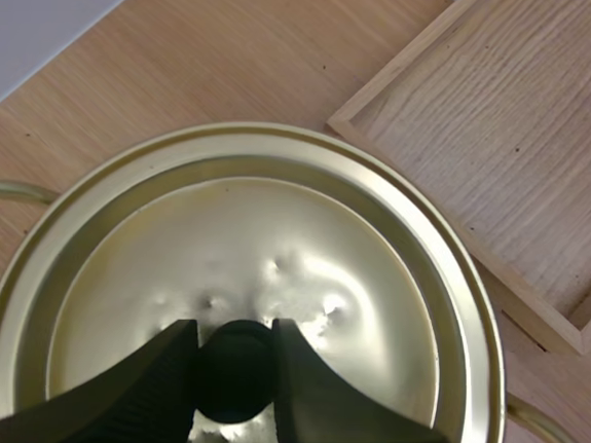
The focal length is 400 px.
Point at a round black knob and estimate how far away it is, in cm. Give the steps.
Position in the image: (235, 379)
Opposite edges: (235, 321), (235, 422)
Size in pixels = 422 - 321 = 101 px
Real size: about 2.9 cm
Depth = focal length * real size / size in pixels = 400 * 2.9 / 101 = 11.5 cm
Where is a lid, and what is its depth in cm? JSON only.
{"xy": [252, 238], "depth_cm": 14.2}
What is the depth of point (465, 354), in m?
0.132
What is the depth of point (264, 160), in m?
0.143
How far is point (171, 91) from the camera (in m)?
0.226
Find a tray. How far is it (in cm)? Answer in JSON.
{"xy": [477, 125], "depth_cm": 21.4}
